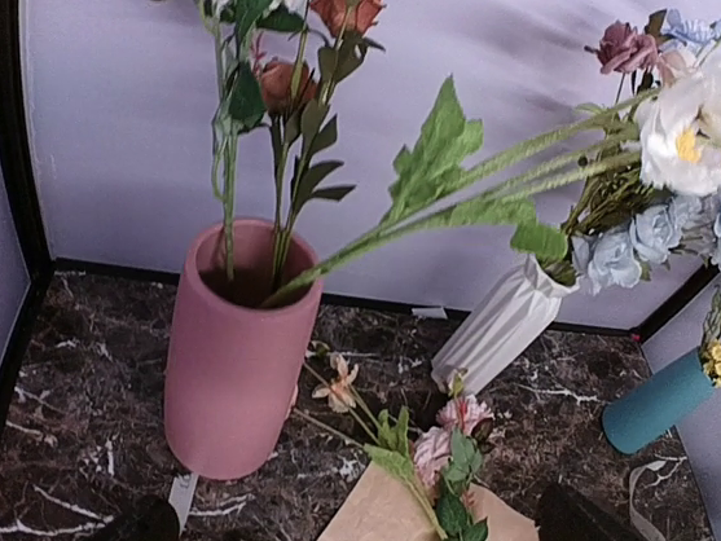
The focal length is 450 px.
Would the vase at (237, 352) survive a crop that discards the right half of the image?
yes
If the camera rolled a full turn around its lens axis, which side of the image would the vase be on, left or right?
left
